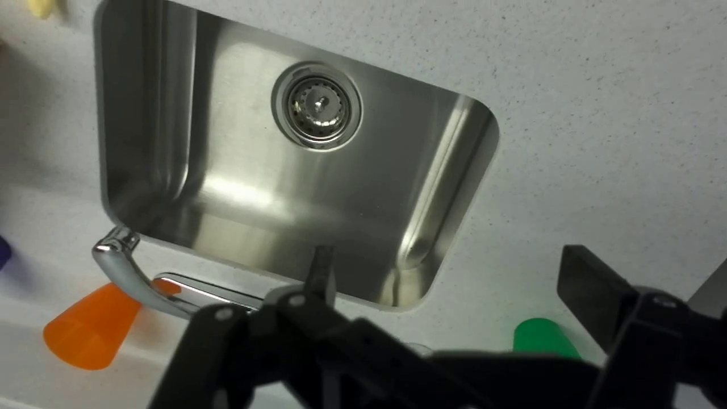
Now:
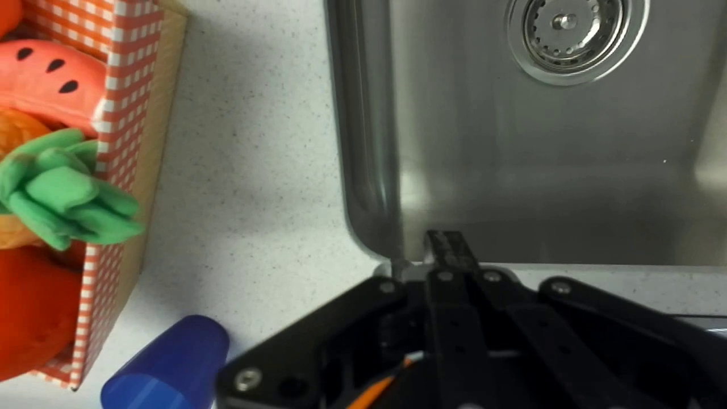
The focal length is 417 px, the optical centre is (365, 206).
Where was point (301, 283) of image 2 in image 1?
[67, 229]
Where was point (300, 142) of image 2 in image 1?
[73, 143]
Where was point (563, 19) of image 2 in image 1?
[318, 103]
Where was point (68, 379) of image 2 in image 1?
out of view
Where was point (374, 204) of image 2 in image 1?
[158, 184]
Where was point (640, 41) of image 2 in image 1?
[355, 135]
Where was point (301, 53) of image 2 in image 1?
[78, 92]
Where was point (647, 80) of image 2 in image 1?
[355, 160]
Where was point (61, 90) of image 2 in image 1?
out of view
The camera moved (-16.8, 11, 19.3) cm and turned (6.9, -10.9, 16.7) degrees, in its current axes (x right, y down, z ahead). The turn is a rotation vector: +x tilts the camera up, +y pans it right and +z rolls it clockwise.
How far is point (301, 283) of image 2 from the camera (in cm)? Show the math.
In image 1: (67, 229)
Lens distortion: small
With the camera's turn undone = (67, 229) rotated by (-6.9, 10.9, -16.7) degrees = (191, 342)
Shift in x = 191 - 301 = -110 px
Pixels from centre = 191 - 365 = -174 px
Depth = (focal length * move right - pixels from centre * move ahead) / shift = (417 * (-16.8) - (-174) * 19.3) / (-110) = (-7005.6 - (-3358.2)) / (-110) = -3647.4 / (-110) = 33.2 cm
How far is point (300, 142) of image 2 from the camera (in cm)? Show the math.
In image 1: (73, 143)
Lens distortion: small
With the camera's turn undone = (73, 143) rotated by (-6.9, 10.9, -16.7) degrees = (179, 264)
Shift in y = 264 - 142 = 122 px
Pixels from centre = 264 - 206 = 58 px
Depth = (focal length * move down - pixels from centre * move ahead) / shift = (417 * 11 - 58 * 19.3) / 122 = (4587 - 1119.4) / 122 = 3467.6 / 122 = 28.4 cm
